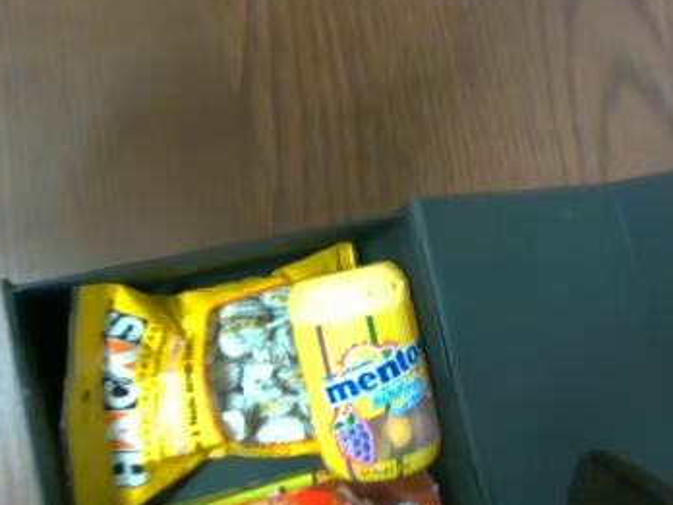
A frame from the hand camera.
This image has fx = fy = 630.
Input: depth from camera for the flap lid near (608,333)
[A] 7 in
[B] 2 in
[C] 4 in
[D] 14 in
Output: [D] 14 in
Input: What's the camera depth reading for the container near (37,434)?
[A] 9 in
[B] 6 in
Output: [A] 9 in
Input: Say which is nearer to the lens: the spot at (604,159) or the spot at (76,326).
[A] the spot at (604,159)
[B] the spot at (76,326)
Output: [B] the spot at (76,326)
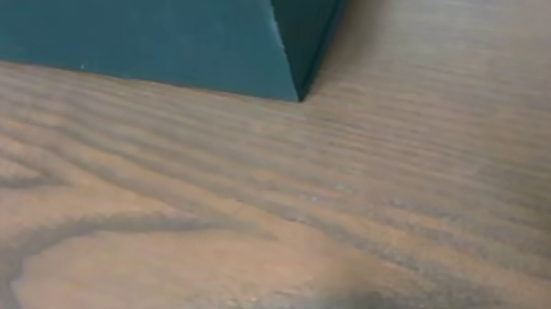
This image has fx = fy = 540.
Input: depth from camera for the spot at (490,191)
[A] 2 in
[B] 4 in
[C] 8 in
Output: [C] 8 in
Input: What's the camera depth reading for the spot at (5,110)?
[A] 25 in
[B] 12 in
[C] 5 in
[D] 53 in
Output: [B] 12 in
